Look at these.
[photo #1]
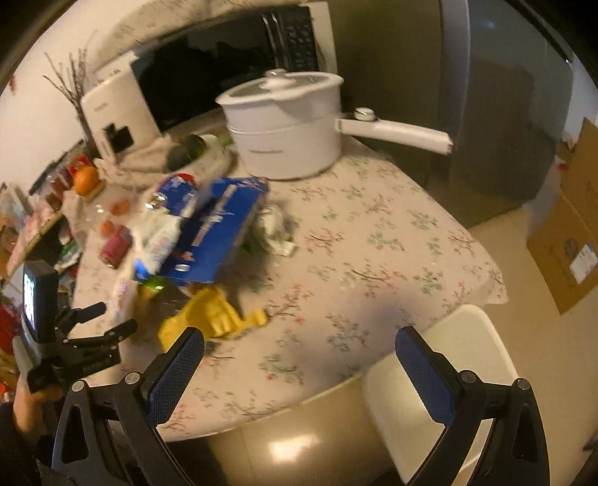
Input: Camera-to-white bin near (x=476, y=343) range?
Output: I'd say 27.9 cm.
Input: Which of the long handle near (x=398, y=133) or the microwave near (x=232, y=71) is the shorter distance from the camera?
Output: The long handle.
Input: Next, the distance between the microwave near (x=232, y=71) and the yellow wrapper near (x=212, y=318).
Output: ~53.6 cm
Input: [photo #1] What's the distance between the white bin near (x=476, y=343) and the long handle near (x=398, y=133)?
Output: Approximately 37.3 cm.
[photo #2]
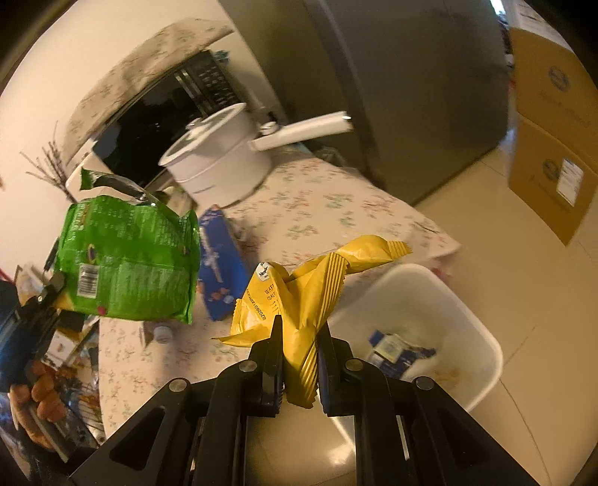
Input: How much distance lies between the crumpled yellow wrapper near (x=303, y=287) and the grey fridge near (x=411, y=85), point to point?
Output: It comes to 54.6 cm.
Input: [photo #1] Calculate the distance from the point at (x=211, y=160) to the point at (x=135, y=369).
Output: The distance is about 40.8 cm.
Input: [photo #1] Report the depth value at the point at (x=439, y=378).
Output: 6.5 cm from the camera.
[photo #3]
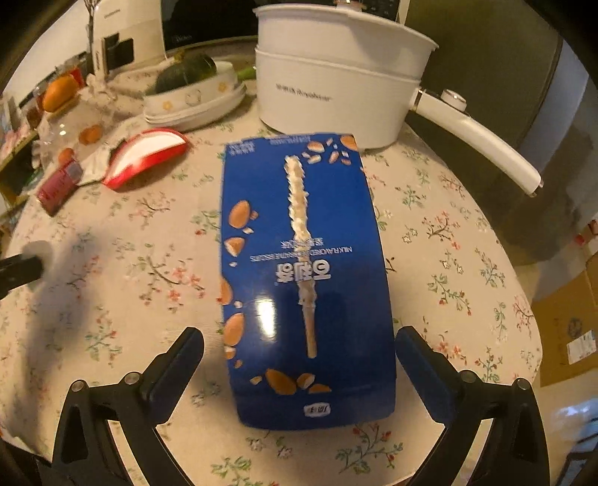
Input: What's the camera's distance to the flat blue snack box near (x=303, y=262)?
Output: Maybe 11.9 cm.
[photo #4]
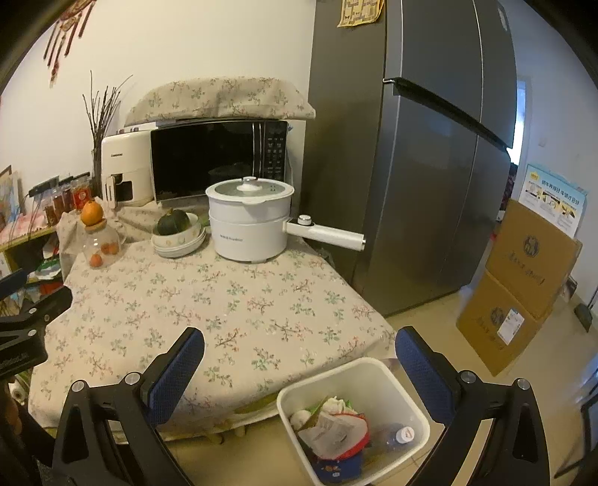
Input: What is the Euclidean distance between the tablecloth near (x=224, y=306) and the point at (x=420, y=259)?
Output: Best guess: 64.8 cm.
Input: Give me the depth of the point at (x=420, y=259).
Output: Roughly 73.0 cm.
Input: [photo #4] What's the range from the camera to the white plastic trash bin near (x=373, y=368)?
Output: About 41.2 cm from the camera.
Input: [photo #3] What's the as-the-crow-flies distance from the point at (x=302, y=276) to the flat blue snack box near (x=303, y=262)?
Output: About 0.7 cm.
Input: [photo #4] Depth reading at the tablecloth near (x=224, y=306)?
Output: I'd say 45.1 cm.
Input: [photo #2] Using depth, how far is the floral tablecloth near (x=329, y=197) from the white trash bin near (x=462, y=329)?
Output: Best guess: 30.0 cm.
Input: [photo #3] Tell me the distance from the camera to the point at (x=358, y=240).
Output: The depth is 12.2 cm.
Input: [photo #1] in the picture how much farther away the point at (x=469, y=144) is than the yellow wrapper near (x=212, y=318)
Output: The point at (x=469, y=144) is 9.5 cm farther back.
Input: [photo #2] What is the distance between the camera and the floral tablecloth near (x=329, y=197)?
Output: Its depth is about 38.1 cm.
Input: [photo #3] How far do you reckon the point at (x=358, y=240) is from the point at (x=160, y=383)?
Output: Somewhere around 11.4 cm.
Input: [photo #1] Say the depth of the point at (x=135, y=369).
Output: Roughly 24.7 cm from the viewpoint.
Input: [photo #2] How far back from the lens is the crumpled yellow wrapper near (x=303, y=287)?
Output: Its depth is about 11.2 cm.
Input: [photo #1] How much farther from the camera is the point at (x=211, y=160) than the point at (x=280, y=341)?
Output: Estimated 16.5 cm.
